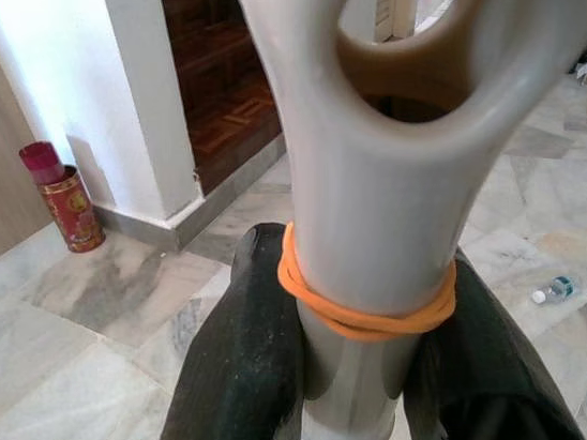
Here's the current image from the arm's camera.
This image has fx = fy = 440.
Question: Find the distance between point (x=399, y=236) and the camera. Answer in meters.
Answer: about 0.060 m

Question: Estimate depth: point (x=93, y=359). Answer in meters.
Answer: about 0.990 m

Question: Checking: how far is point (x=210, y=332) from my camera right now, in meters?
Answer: about 0.066 m

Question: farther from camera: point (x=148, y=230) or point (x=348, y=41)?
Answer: point (x=148, y=230)

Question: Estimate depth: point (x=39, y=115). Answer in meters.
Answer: about 1.200 m

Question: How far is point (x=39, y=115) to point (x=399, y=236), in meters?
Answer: about 1.365 m

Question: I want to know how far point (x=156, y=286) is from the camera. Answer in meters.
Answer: about 1.147 m

